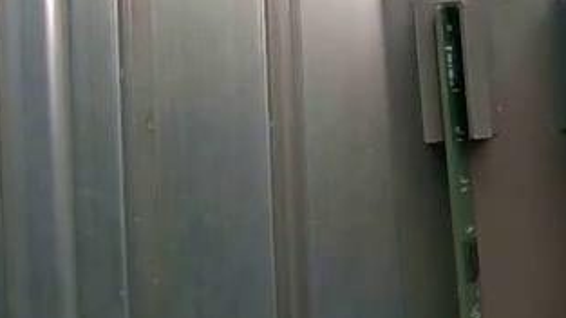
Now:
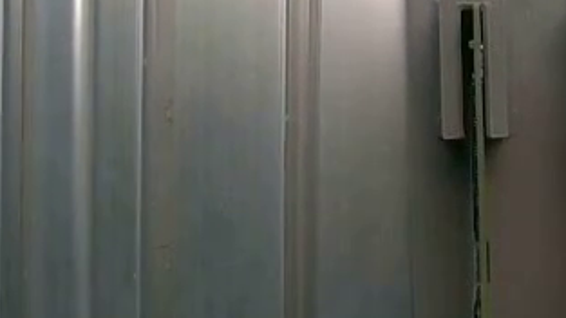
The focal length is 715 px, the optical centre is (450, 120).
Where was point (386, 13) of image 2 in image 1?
[366, 12]
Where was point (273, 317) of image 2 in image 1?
out of view
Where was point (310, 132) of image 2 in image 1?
[294, 137]
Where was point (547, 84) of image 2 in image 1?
[534, 77]
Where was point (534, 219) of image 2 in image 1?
[526, 216]
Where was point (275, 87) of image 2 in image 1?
[257, 92]
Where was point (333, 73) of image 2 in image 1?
[315, 75]
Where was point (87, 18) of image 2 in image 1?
[61, 30]
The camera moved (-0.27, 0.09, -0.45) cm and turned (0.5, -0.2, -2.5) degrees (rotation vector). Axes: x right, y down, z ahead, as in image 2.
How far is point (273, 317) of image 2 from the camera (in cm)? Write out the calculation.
Match in image 1: out of view, so can't triangulate
Estimated depth: about 19.5 cm
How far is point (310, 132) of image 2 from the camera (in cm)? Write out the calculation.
Match in image 1: (294, 137)
Lens distortion: small
Without the rotation = (294, 137) rotated by (-0.5, 0.2, 2.5) degrees = (296, 136)
Parallax in x = 296 - 310 = -14 px
Pixels from centre = 296 - 450 = -154 px
Depth = (focal length * move right - pixels from centre * move ahead) / parallax = (715 * (-0.27) - (-154) * (-0.45)) / (-14) = (-193.05 - 69.3) / (-14) = -262.35 / (-14) = 18.7 cm
